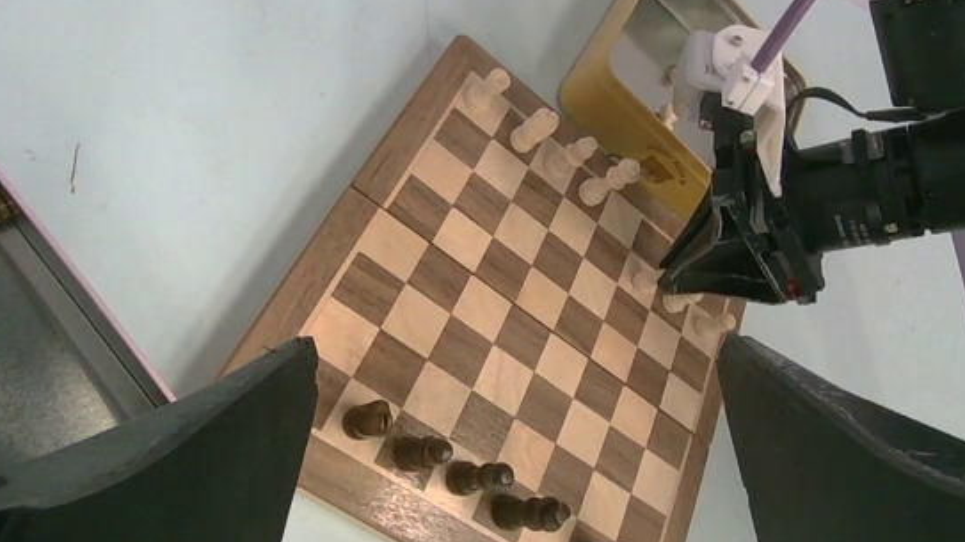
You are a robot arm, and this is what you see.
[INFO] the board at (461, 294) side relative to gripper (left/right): Left
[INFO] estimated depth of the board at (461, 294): 39.1 cm
